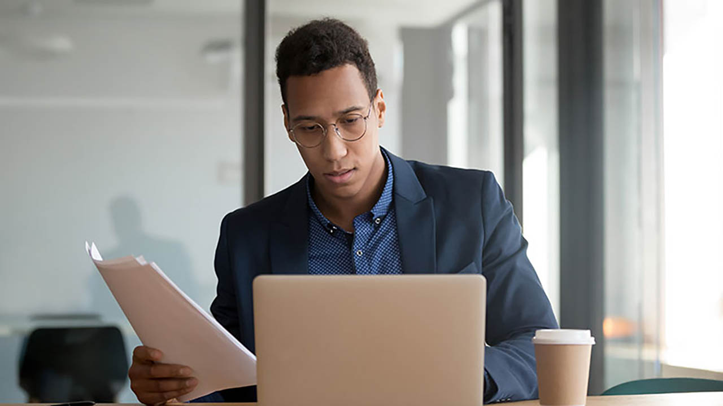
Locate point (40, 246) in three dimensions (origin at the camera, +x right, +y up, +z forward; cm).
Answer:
(-131, -18, 328)

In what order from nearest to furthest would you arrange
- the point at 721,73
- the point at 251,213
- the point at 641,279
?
the point at 251,213
the point at 721,73
the point at 641,279

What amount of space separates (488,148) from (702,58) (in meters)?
1.16

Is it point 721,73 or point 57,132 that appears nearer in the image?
point 721,73

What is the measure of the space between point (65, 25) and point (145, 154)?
0.63 m

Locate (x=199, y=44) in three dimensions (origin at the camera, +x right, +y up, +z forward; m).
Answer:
(-0.70, 0.68, 3.48)

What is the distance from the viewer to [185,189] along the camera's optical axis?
11.2 feet

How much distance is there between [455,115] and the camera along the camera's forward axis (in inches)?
148

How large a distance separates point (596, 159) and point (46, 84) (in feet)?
7.84

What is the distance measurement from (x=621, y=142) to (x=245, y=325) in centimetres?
225

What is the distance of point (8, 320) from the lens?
3244 mm

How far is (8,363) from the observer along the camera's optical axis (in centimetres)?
321

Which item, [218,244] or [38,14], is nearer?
[218,244]

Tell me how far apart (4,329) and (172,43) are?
136cm

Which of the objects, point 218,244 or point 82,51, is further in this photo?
point 82,51

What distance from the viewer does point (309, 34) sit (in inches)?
67.7

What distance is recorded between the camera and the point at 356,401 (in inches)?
41.1

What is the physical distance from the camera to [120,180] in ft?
11.1

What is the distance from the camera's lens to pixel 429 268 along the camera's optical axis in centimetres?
170

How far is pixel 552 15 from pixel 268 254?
2.52 meters

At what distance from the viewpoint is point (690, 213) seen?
2.92 meters

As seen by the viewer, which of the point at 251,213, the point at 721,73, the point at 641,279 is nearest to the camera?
the point at 251,213

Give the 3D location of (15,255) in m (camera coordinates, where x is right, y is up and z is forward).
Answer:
(-1.40, -0.21, 3.27)
